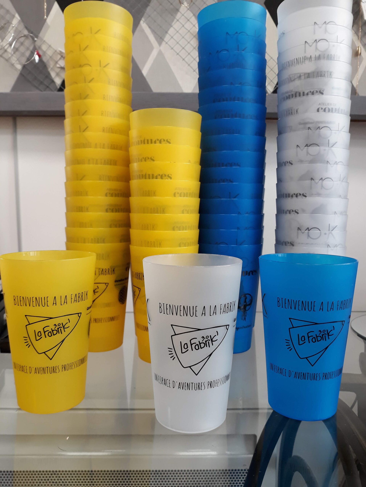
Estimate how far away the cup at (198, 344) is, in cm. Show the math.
Endpoints: (191, 254), (191, 433)
True span ~ 13.8 cm
Span in pixels = 433 - 254 = 179 px
Focal length ~ 380 px
Distance from the camera = focal length * true span / span in pixels = 380 * 13.8 / 179 = 29.3 cm
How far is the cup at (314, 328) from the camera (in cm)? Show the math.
Endpoints: (308, 254), (308, 421)
True span ~ 13.7 cm
Span in pixels = 421 - 254 = 167 px
Distance from the camera = focal length * true span / span in pixels = 380 * 13.7 / 167 = 31.2 cm
